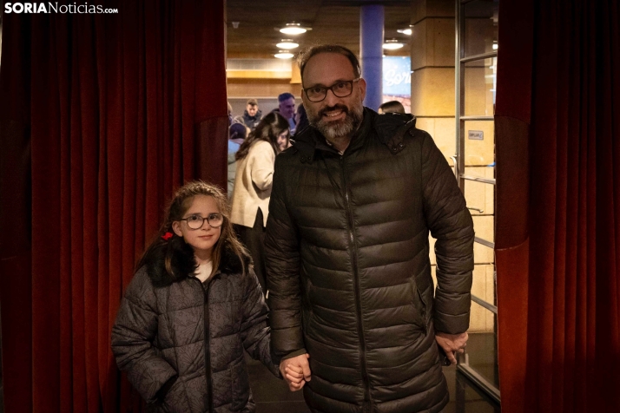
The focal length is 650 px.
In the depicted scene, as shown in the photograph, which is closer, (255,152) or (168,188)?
(168,188)

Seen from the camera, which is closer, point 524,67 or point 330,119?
point 330,119

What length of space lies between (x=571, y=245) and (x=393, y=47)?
299 inches

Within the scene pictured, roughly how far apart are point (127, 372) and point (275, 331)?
0.57 m

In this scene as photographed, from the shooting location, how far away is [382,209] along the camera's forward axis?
6.44 feet

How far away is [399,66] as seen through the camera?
10.3m

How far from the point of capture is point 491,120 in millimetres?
3529

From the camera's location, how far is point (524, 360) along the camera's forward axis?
117 inches

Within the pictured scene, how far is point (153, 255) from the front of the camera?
235cm

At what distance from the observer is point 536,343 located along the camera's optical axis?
9.77 ft

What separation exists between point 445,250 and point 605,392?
1.52 metres

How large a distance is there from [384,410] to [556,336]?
1.32m

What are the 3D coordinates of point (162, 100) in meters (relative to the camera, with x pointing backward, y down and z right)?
(-2.83, -0.47, -0.65)

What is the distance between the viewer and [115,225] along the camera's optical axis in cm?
284

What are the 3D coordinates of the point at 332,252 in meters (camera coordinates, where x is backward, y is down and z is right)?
(-1.98, 0.14, 0.07)

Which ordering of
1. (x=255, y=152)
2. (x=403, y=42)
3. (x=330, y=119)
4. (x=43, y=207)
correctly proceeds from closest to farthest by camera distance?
(x=330, y=119), (x=43, y=207), (x=255, y=152), (x=403, y=42)

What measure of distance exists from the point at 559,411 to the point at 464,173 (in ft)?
4.49

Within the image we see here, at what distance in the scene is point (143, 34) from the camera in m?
2.80

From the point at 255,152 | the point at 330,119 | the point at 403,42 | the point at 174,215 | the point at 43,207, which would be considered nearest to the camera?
the point at 330,119

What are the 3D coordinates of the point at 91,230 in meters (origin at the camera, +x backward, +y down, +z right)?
(-2.87, 0.11, -0.97)

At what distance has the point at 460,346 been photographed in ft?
6.82

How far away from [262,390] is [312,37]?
21.3 ft

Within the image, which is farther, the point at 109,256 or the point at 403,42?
the point at 403,42
